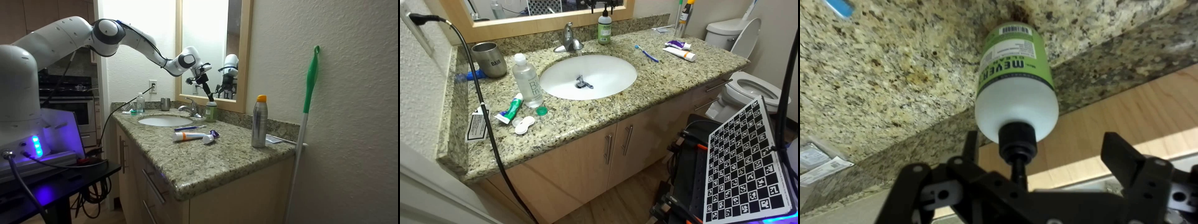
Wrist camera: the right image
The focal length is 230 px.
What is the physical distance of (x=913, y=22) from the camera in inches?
9.52

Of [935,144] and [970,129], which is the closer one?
[970,129]

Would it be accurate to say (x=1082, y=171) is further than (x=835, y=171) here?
No

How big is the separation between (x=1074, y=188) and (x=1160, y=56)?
0.137m

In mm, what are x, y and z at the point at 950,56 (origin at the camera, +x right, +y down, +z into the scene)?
(-57, -68, 271)

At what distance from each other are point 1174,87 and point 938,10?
0.221 meters

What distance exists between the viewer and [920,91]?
0.312 metres

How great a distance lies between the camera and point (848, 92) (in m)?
0.315

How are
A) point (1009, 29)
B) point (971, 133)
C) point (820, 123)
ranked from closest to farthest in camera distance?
point (971, 133), point (1009, 29), point (820, 123)

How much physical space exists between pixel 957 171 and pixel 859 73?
0.839ft

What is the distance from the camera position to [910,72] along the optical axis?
289mm

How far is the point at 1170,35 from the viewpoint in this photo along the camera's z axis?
8.16 inches

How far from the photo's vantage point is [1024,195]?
0.084m

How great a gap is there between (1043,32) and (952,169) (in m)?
0.193

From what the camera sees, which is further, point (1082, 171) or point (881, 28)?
point (881, 28)

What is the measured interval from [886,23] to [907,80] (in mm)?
76

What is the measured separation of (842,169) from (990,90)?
1.419 feet

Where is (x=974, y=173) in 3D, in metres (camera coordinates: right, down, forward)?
(-0.011, 0.027, 0.105)

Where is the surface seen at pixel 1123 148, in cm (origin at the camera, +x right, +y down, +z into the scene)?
(7.3, 2.0, 13.4)

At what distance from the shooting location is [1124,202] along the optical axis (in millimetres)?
80

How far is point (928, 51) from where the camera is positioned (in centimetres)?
26.6

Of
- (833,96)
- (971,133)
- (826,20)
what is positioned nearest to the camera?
(971,133)

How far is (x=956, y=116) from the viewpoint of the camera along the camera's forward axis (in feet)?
1.105
